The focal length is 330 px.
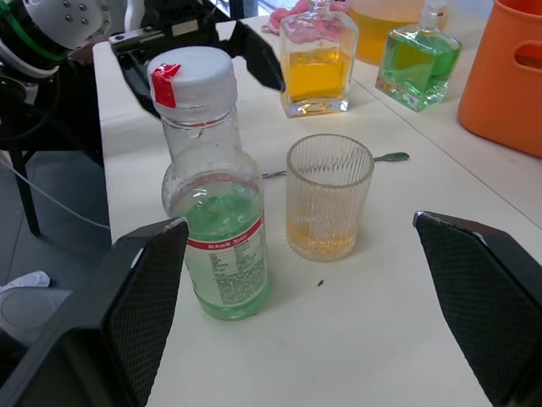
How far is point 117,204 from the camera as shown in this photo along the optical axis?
1.155 feet

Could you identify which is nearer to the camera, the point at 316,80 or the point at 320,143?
the point at 320,143

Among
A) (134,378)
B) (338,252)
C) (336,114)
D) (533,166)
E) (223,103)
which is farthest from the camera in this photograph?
(336,114)

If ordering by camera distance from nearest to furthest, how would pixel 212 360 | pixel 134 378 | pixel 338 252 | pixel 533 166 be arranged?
pixel 134 378 < pixel 212 360 < pixel 338 252 < pixel 533 166

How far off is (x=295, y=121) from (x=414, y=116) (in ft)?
0.56

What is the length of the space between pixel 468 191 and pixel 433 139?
0.10 metres

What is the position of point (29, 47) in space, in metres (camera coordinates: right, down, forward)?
(-0.209, -0.132, 0.283)

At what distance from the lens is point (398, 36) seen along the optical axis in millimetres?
454

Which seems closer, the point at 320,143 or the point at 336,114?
the point at 320,143

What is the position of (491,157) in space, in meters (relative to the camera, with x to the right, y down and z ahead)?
(0.273, -0.053, 0.405)

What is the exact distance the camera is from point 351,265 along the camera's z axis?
0.997 feet

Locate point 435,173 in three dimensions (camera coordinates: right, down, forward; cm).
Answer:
(19.4, -3.2, 38.6)

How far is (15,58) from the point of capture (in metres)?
0.29

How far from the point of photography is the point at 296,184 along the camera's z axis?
0.832ft

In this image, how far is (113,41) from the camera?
281mm

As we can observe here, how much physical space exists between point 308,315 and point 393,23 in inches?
18.55

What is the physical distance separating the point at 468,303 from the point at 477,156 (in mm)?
400

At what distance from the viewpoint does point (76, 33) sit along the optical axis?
286mm

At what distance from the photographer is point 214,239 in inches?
7.77

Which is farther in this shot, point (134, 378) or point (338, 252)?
point (338, 252)

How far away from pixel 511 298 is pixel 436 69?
46.0cm

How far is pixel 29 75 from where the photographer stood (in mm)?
303

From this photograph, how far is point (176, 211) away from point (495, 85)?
0.39 m
